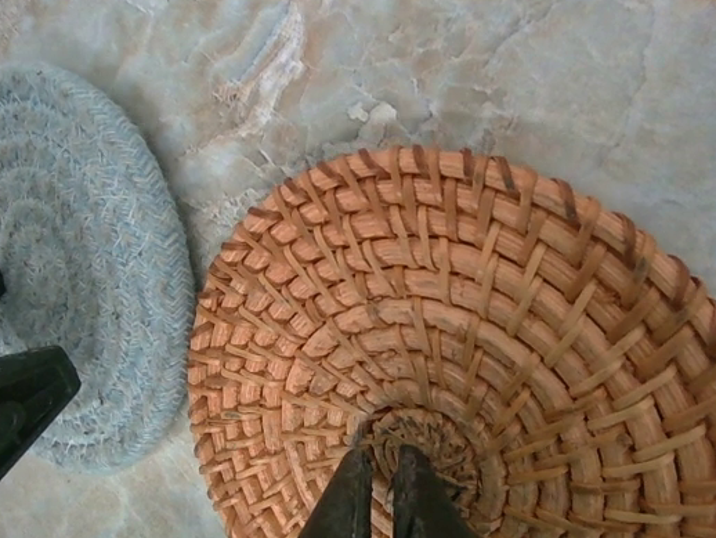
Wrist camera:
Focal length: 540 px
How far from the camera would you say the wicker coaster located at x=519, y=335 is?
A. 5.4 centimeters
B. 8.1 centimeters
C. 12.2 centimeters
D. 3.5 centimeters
B
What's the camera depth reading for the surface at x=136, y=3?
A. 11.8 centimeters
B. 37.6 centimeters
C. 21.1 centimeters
A
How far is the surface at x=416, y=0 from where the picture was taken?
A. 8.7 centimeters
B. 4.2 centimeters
A
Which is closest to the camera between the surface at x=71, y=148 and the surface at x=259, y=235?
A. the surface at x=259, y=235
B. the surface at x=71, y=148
A
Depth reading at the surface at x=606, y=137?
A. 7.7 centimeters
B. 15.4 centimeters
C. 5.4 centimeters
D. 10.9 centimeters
A
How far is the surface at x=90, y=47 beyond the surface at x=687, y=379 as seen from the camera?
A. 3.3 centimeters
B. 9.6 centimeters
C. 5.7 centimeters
C
